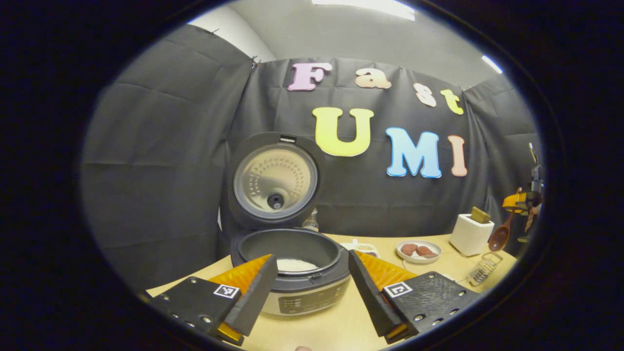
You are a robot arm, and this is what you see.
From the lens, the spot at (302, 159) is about 0.38m away.
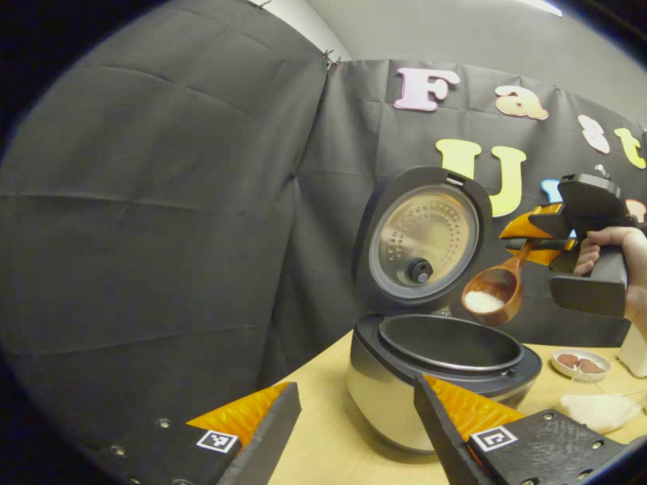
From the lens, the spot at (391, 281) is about 0.39m away.
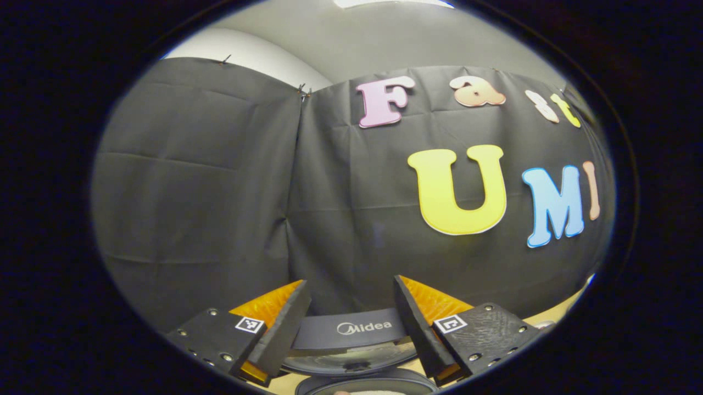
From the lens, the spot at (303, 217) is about 0.71m away.
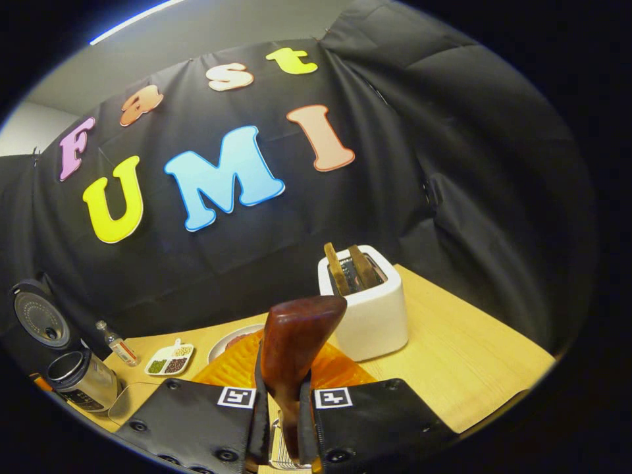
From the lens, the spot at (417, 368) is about 0.25m away.
